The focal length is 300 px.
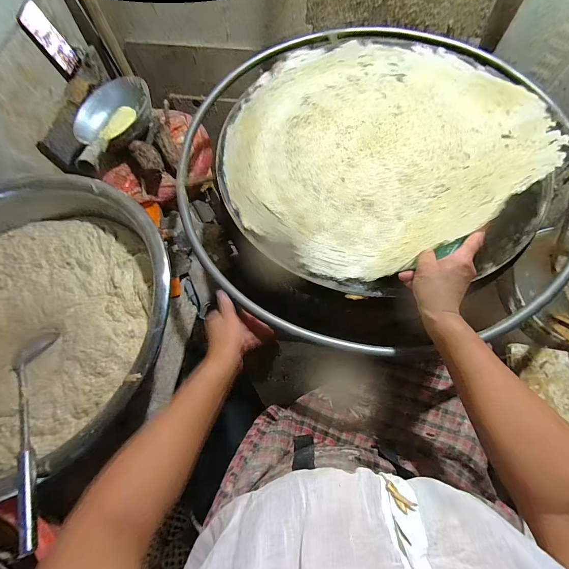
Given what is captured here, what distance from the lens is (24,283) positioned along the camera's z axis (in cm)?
65.3

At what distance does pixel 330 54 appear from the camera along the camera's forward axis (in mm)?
690

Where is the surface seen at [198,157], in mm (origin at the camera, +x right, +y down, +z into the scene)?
(-231, -347, 814)

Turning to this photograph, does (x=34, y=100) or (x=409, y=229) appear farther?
(x=34, y=100)

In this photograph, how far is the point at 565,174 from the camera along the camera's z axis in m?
0.772

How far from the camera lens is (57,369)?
0.566 meters

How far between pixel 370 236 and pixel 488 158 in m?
0.262

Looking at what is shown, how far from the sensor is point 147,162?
0.736 m

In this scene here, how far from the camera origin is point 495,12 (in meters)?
0.761

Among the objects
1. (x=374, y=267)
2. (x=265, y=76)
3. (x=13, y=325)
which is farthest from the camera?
(x=265, y=76)

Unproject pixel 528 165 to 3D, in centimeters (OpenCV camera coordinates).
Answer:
(38.2, -18.7, 44.9)

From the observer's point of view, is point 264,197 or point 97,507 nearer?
point 97,507

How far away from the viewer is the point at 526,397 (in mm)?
288

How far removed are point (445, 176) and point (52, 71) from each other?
1.092 meters

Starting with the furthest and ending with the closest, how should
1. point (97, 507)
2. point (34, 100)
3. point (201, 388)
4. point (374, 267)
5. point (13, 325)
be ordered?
point (34, 100)
point (13, 325)
point (374, 267)
point (201, 388)
point (97, 507)

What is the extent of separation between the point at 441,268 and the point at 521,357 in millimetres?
385

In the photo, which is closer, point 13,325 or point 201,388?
point 201,388

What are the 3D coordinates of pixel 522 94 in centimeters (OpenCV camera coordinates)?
(48.4, -38.7, 58.4)

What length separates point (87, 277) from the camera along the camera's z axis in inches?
25.43

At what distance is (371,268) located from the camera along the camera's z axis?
483 mm

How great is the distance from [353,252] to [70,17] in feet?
3.687

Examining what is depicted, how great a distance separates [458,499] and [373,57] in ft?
2.706

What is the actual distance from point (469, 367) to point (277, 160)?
0.485 metres
